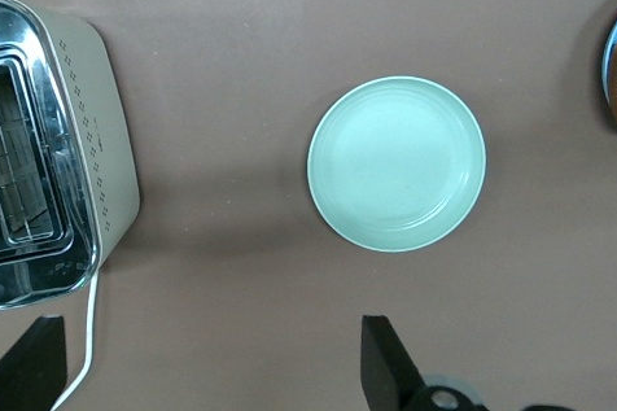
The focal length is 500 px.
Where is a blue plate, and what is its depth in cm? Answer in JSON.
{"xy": [395, 153], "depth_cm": 57.0}
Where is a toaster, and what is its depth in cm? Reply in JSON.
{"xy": [22, 71], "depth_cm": 38.3}
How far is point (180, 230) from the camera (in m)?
0.59
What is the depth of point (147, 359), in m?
0.62
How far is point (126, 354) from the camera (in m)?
0.61
